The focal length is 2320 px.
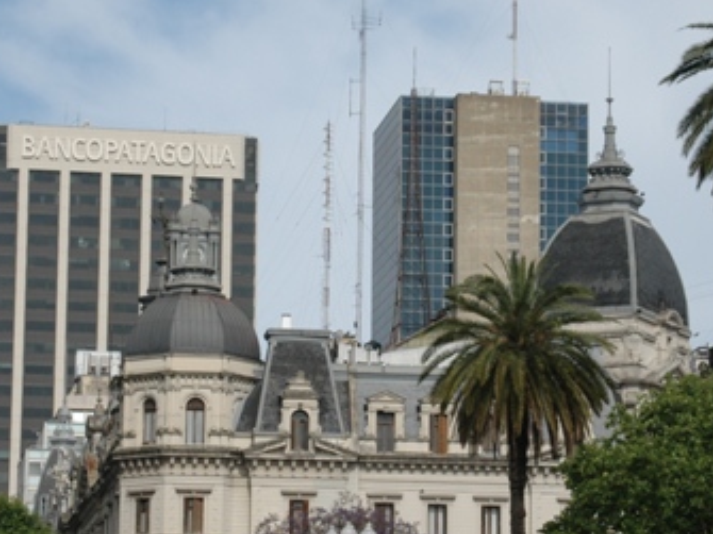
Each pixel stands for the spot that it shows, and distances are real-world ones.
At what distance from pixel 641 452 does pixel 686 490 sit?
5.98 feet

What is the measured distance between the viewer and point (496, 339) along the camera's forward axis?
6323cm

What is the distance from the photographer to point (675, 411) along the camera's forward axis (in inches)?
2922

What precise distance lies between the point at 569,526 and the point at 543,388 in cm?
1208

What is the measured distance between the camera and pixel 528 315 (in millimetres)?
63272

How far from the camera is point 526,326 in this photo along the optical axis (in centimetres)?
6318

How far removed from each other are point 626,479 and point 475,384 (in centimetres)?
1149

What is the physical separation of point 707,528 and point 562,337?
12.2m

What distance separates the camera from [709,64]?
167 feet

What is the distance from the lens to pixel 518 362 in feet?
204

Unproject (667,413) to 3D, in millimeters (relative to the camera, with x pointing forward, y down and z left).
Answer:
(74284, 4710, -9966)

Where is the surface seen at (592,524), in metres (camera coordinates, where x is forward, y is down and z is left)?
(72.87, 8.11, -7.44)

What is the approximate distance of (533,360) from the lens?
206 ft

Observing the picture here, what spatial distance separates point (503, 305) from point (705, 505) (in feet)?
40.8

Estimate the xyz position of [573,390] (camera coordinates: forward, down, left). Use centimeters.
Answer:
(6286, 335, -589)

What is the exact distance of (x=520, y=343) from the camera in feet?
208

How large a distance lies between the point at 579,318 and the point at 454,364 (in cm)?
366

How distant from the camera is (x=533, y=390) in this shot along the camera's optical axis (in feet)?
205
